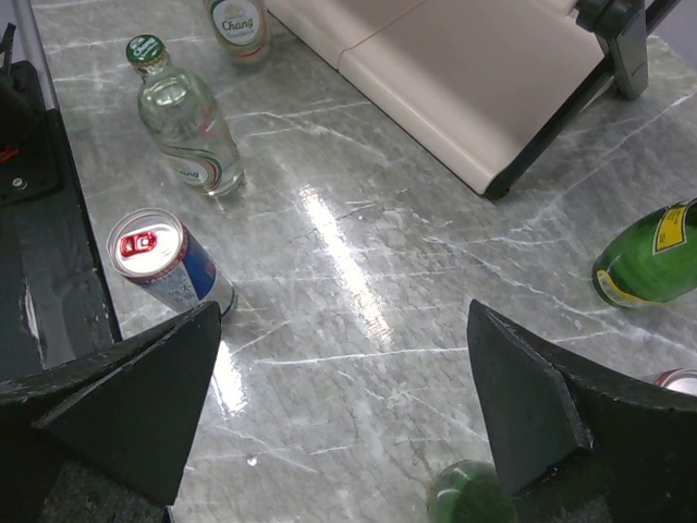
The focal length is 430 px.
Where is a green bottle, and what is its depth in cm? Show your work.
Pixel: (647, 267)
Edges: (640, 219), (657, 303)
Apparent span = √((657 - 640)² + (303 - 219)²) = 86 px
Real span ≈ 7.1 cm
Distance = focal length · real span / apparent span = 430 · 7.1 / 86 = 35.5 cm
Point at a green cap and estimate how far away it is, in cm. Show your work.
Pixel: (146, 48)
Edges: (125, 53), (163, 44)
Apparent span = √((163 - 125)² + (53 - 44)²) = 39 px
Real span ≈ 2.8 cm
Distance = focal length · real span / apparent span = 430 · 2.8 / 39 = 30.9 cm
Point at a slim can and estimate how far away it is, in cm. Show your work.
Pixel: (154, 251)
Edges: (149, 292), (198, 243)
Apparent span = √((198 - 149)² + (292 - 243)²) = 69 px
Real span ≈ 4.8 cm
Distance = focal length · real span / apparent span = 430 · 4.8 / 69 = 29.9 cm
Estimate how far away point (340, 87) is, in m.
0.508
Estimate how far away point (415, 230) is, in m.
0.435
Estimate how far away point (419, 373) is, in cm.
38.1
